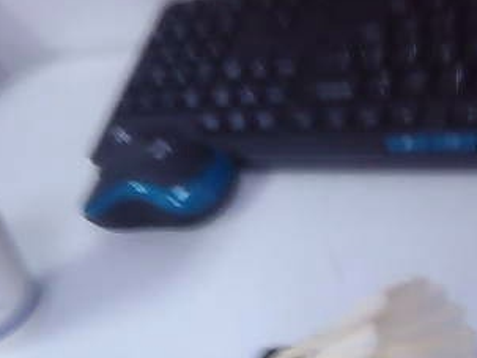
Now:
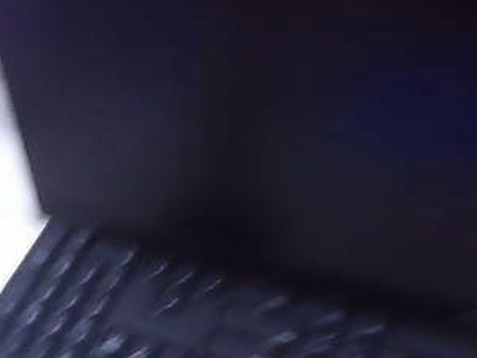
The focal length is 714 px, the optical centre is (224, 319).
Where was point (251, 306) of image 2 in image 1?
out of view
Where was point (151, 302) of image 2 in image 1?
[264, 28]
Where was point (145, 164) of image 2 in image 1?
out of view
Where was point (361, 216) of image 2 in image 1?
out of view
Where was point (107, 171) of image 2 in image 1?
out of view
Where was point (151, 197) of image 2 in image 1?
out of view
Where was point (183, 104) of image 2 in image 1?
out of view
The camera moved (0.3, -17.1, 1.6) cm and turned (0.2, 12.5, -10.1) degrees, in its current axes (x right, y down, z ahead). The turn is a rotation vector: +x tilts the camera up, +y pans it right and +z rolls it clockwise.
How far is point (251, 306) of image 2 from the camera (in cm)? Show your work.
In image 1: out of view, so can't triangulate
Depth by eye ~ 41.9 cm
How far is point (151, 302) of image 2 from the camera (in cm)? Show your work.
In image 1: (264, 28)
Lens distortion: small
Corrected for the turn = (264, 28) rotated by (-0.2, -12.5, 10.1) degrees = (159, 28)
Disparity in y = 28 - 302 = -274 px
Pixels from centre = 28 - 319 = -291 px
Depth = (focal length * move down - pixels from centre * move ahead) / disparity = (714 * (-17.1) - (-291) * 1.6) / (-274) = (-12209.4 - (-465.6)) / (-274) = -11743.8 / (-274) = 42.9 cm
